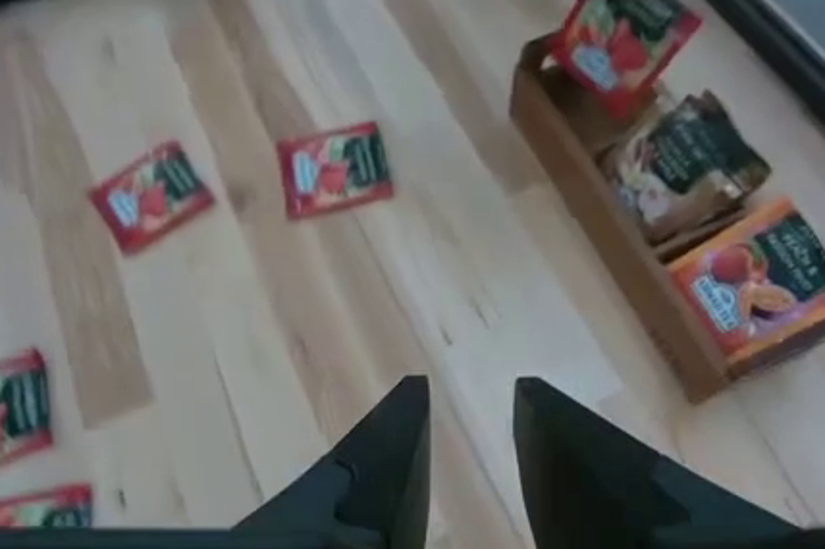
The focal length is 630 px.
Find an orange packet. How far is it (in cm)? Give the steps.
Position in the image: (764, 286)
Edge pixels: (727, 230), (798, 338)
Size in the image = √((798 - 727)² + (338 - 230)²) = 129 px
True size ≈ 6.7 cm
Depth = focal length × true size / size in the image = 630 × 6.7 / 129 = 32.7 cm
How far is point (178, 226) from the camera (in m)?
0.440
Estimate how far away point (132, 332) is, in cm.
40.8
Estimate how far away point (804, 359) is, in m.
0.371
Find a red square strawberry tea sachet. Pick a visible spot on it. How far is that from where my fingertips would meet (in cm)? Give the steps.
Where the fingertips would meet: at (474, 398), depth ≈ 10.9 cm
Red square strawberry tea sachet: at (336, 168), depth ≈ 44.8 cm
Forward = object depth - fingertip depth = 44.8 - 10.9 = 33.9 cm
Right of the fingertips ≈ -6.6 cm
Down from the fingertips ≈ -10.6 cm
Straight-line distance = √(forward² + right² + down²) = √(33.9² + (-6.6)² + (-10.6)²) = 36.1 cm
